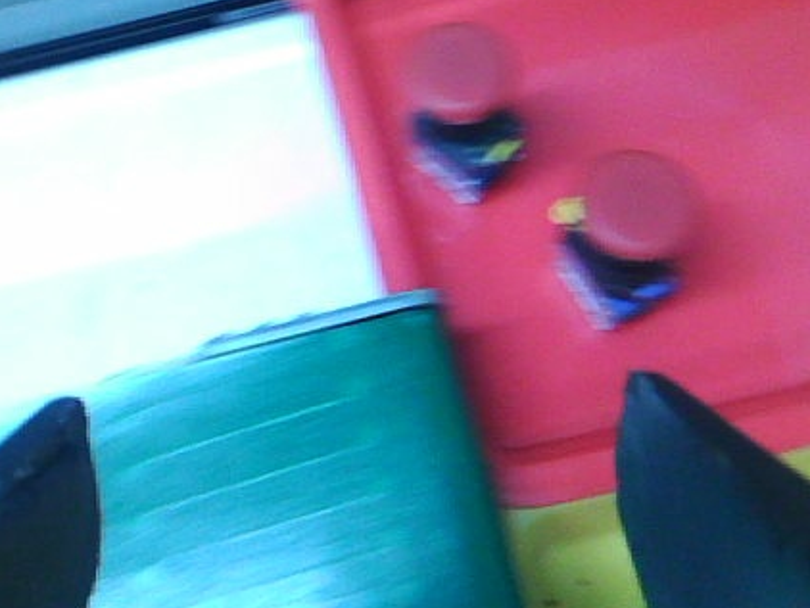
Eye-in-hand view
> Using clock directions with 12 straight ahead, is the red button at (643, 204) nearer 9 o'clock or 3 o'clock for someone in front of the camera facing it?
9 o'clock.
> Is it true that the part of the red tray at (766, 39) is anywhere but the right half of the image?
No.
